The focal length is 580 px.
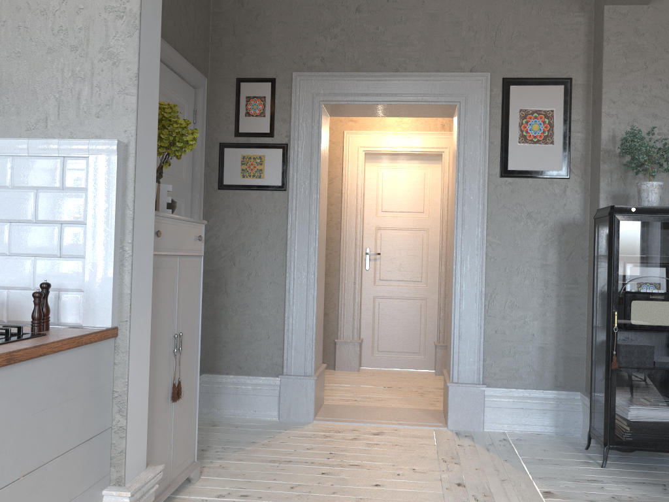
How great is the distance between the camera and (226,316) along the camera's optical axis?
4053 millimetres

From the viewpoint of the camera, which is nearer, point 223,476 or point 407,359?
point 223,476

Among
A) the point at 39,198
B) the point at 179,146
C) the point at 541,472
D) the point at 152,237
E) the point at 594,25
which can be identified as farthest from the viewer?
the point at 594,25

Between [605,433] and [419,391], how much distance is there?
6.32 ft

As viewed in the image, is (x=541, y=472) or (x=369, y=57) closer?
(x=541, y=472)

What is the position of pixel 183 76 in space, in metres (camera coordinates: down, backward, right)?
(-1.07, -3.56, -1.08)

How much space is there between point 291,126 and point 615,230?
218cm

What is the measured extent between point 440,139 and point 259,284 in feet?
8.63

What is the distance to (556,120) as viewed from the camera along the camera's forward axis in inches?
153

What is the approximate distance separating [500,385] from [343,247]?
240 cm

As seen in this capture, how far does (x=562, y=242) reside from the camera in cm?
387

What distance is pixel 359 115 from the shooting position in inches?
170

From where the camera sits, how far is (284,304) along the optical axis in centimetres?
402

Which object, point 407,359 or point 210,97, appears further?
point 407,359

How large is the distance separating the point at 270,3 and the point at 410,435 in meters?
3.09

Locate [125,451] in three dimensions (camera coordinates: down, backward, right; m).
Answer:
(0.72, -2.06, -0.83)

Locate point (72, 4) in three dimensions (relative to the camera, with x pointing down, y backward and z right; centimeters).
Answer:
(-89, -210, -104)

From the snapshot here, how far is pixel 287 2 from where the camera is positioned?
4.05 meters

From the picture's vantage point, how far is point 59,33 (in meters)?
2.10

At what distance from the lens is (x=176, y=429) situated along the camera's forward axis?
2.63 metres

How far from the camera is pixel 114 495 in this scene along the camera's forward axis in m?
2.02

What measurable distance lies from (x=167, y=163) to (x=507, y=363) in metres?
2.50

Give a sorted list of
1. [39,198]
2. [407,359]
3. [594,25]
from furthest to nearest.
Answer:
[407,359] > [594,25] > [39,198]
